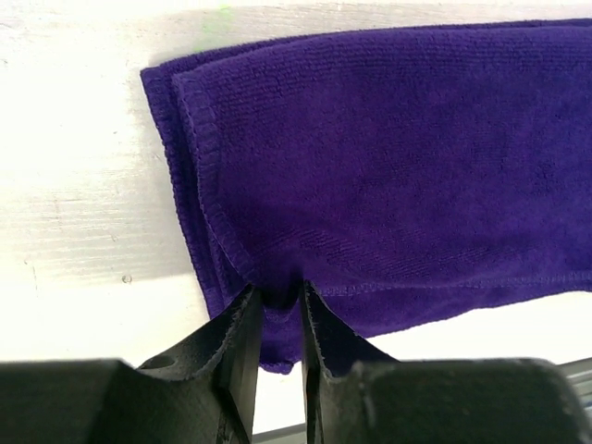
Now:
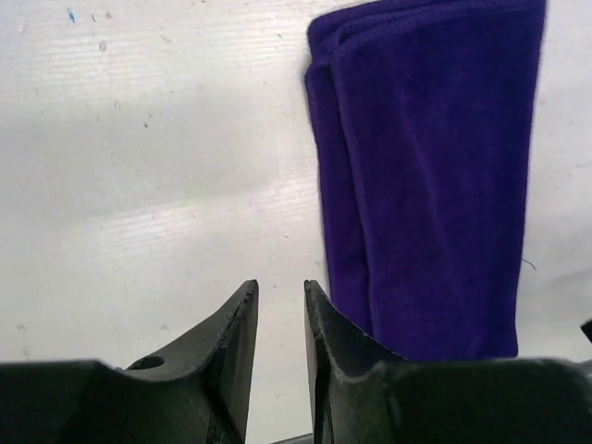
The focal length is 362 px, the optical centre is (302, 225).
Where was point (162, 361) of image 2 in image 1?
on the gripper
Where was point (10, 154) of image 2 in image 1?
out of view
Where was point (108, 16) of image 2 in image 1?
out of view
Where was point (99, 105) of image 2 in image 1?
out of view
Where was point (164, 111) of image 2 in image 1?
out of view
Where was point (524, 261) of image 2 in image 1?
out of view
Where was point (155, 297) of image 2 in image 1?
[119, 225]
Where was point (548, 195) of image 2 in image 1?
out of view
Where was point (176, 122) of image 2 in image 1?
out of view
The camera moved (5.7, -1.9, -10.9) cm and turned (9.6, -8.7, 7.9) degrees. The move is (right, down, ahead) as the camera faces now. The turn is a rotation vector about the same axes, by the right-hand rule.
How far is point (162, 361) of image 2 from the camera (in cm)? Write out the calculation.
Same point in image 1: it moves with the camera, so can't triangulate
Depth by eye ≈ 7.1 cm
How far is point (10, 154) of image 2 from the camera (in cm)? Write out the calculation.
Same point in image 1: out of view, so can't triangulate
Depth by eye ≈ 20.4 cm
